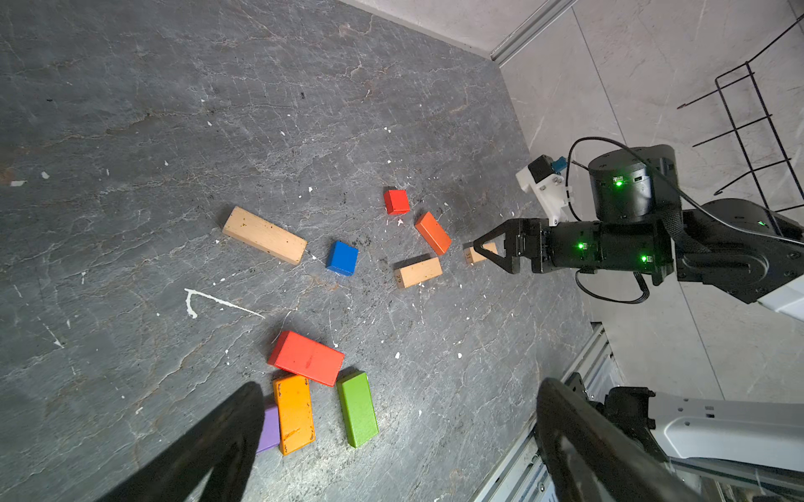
(1) Slicing the image top to bottom at a point between the long tan block @ <247, 227> and the red cube @ <398, 204>, would the long tan block @ <247, 227> be in the left or right half?
Solution: left
(2) Would moving the red cube @ <398, 204> a bit to the right, as the camera sees it, bring it sideways closer to the long tan block @ <247, 227>?
Solution: no
(3) If someone wants the gripper to touch the green bar, which way, right or left, should they move it in the camera's view?
Solution: left
(4) Should an alarm that triggers when the green bar is right of the gripper in the camera view stay silent?
Solution: yes
